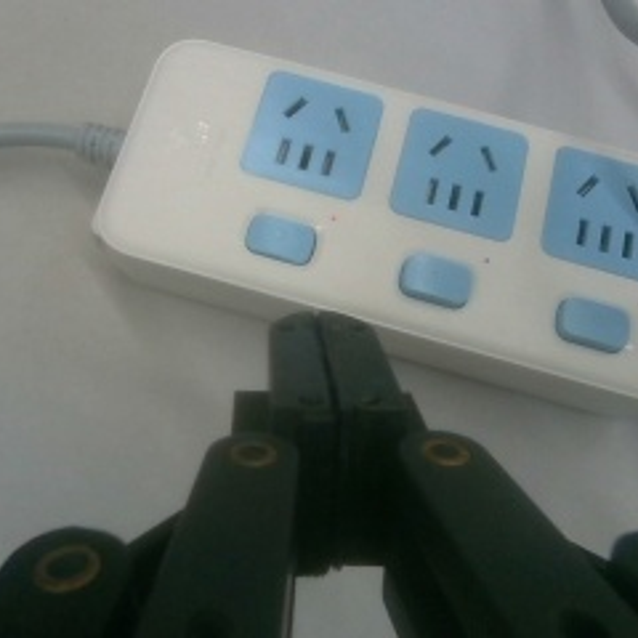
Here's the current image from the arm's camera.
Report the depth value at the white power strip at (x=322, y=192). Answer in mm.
Approx. 157 mm.
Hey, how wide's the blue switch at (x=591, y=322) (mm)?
Approx. 12 mm.
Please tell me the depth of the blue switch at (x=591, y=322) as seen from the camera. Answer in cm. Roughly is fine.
Approx. 15 cm.
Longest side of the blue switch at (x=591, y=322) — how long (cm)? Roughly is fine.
Approx. 2 cm.
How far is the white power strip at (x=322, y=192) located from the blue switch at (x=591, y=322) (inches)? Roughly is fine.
Approx. 3 in.
